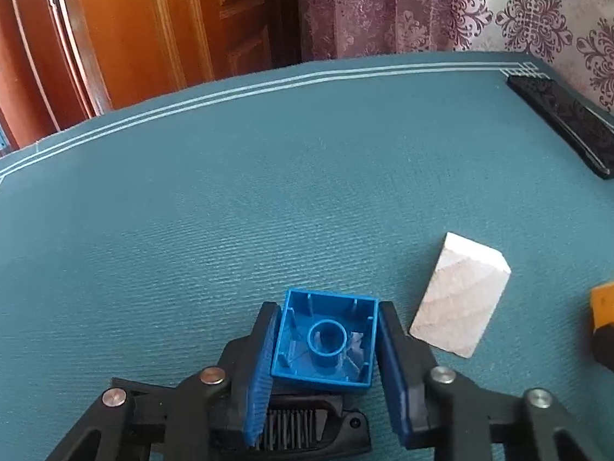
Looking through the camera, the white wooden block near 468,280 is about 4.7 in away.
